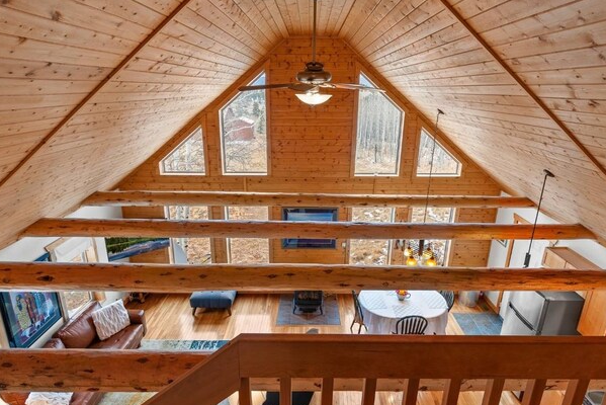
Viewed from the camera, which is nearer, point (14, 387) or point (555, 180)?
point (14, 387)

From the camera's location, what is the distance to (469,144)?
18.6 feet

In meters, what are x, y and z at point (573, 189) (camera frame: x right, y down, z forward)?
(2.92, -0.14, 3.71)

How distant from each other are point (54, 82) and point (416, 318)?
14.9ft

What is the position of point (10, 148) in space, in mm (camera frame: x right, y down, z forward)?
(-2160, -401, 2590)

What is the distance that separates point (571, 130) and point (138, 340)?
6.58 metres

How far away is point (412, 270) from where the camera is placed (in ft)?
10.5

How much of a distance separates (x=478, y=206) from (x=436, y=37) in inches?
131

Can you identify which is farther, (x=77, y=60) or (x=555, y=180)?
(x=555, y=180)

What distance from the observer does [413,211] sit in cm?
749

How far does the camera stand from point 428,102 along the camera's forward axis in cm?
539

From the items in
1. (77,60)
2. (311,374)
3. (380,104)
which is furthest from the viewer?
(380,104)

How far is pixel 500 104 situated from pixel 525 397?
2.84 metres

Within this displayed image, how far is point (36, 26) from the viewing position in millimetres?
1696

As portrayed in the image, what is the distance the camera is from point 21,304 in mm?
4829

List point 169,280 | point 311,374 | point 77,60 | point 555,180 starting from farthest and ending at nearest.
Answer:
1. point 555,180
2. point 169,280
3. point 77,60
4. point 311,374

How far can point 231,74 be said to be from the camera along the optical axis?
5.63 m

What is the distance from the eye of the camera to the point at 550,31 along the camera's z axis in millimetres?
1862

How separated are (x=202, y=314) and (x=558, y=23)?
6978 mm

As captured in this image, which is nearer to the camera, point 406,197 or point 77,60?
point 77,60

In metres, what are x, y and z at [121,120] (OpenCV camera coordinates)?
(-1.95, -0.88, 3.76)

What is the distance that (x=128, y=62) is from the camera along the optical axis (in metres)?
2.57

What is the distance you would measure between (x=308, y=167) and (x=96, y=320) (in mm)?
4567
